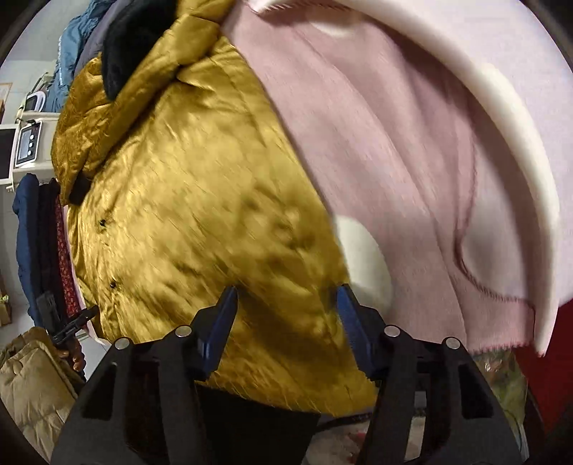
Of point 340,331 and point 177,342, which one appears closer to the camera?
point 177,342

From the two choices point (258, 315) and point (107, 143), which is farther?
point (107, 143)

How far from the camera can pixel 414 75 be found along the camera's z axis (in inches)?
3.24

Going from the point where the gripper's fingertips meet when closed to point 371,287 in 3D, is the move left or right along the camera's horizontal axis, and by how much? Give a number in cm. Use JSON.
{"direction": "right", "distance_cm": 4.2}

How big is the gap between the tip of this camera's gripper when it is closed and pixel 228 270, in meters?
0.040

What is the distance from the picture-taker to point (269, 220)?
115 millimetres

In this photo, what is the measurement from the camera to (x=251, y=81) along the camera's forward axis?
0.116 meters

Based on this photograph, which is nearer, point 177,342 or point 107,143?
point 177,342

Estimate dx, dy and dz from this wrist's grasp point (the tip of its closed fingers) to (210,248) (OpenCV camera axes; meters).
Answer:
(-0.049, -0.029, 0.004)

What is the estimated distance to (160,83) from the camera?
0.133m

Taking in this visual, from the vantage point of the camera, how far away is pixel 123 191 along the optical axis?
184 mm

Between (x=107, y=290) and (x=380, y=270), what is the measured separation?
331 millimetres

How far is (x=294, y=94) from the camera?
11.2 cm

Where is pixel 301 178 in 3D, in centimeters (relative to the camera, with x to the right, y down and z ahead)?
(0.8, -2.9, 10.9)

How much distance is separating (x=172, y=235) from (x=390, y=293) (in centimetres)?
14.8

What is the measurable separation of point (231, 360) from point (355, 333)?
0.338 ft

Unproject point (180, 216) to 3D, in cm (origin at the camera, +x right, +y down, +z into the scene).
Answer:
(-7.4, -1.4, 14.2)

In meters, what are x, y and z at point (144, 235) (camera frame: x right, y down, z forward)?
(-0.125, 0.000, 0.167)

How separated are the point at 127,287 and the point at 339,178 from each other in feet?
0.769

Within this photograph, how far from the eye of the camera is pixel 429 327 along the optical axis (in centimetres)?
9.5

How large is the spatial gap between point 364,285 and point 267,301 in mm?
54

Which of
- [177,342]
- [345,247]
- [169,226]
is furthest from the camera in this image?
[169,226]

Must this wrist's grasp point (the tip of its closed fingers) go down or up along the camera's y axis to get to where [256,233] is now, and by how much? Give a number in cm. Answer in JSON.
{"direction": "up", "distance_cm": 3.8}

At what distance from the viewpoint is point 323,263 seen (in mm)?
110

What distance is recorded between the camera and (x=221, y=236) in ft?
0.421

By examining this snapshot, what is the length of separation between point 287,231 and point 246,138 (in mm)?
59

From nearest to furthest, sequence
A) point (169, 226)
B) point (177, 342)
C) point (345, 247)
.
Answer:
point (177, 342) → point (345, 247) → point (169, 226)
